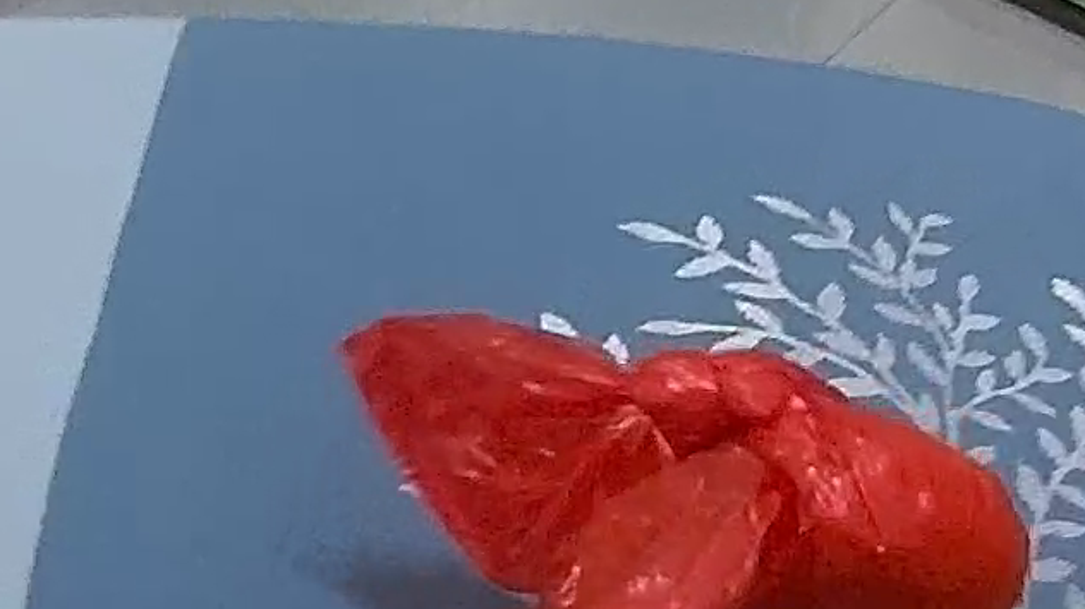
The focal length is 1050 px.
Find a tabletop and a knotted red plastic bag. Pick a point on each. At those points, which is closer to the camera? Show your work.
Tabletop: pixel (237, 270), depth ≈ 21.3 cm
Knotted red plastic bag: pixel (718, 527), depth ≈ 10.7 cm
Comparison: 10.7 < 21.3
Answer: knotted red plastic bag
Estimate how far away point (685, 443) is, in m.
0.124
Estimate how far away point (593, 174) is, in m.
0.259
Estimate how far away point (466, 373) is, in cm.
13.7
